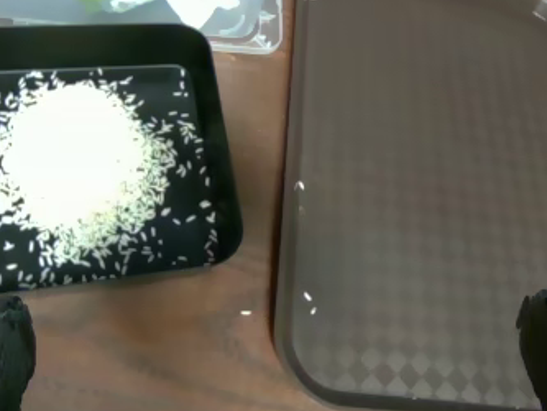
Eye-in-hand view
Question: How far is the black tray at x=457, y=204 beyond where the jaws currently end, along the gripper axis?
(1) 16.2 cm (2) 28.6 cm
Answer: (2) 28.6 cm

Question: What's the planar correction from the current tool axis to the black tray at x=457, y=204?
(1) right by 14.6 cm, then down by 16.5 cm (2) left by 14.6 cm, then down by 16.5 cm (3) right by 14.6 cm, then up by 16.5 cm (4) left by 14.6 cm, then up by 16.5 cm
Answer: (1) right by 14.6 cm, then down by 16.5 cm

